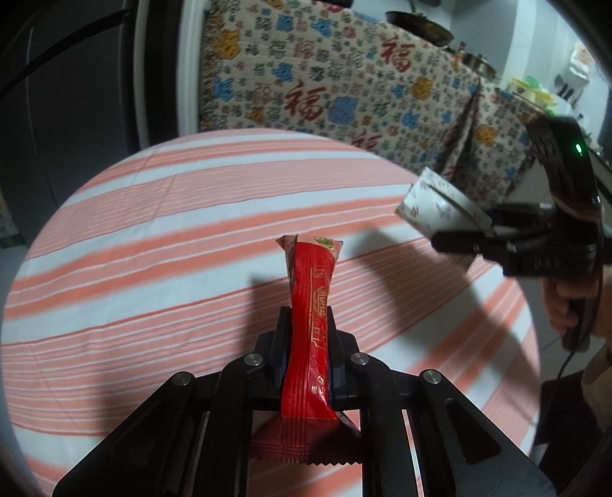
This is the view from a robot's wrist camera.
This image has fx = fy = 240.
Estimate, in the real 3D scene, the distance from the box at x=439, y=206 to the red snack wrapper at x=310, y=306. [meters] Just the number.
0.143

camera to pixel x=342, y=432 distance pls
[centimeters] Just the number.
6.1

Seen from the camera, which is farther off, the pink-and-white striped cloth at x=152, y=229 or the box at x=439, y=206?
pink-and-white striped cloth

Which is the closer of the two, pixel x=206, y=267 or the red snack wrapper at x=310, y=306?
red snack wrapper at x=310, y=306

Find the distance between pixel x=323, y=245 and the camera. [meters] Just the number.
0.128

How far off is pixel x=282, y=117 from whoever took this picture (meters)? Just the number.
0.616

